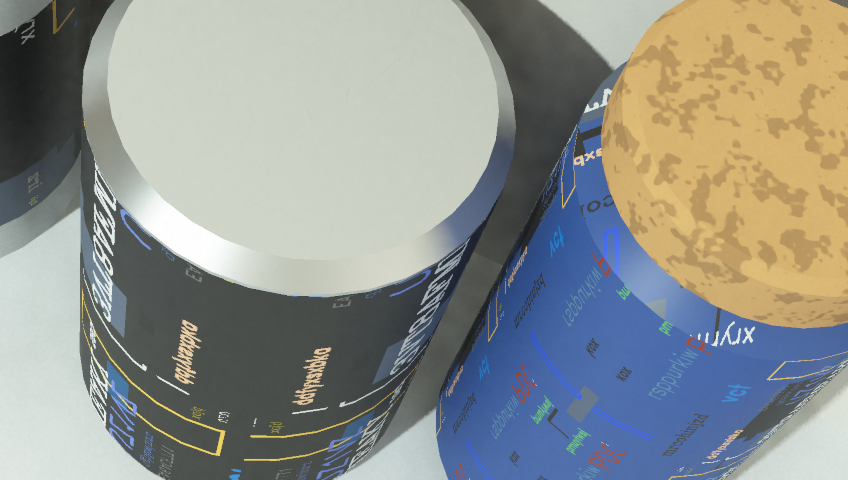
Tell me the distance between the can at (277, 221) and the spot at pixel (703, 422). (Unit: mm)
Answer: 81 mm
Please report the distance between the lens and the can at (277, 221). (Unit: mm)
Answer: 246 mm
Give an estimate of the distance between the spot at pixel (22, 217) and the spot at pixel (699, 370). (Unit: mm)
Answer: 166 mm
Of the spot at pixel (22, 217) and the spot at pixel (578, 244), which is a longer way from the camera?
Answer: the spot at pixel (22, 217)
Say the depth of the spot at pixel (699, 370). (Unit: mm)
Answer: 249 mm
Is the spot at pixel (93, 311) less than 640 mm away from where the picture was taken? (Y/N)
Answer: Y
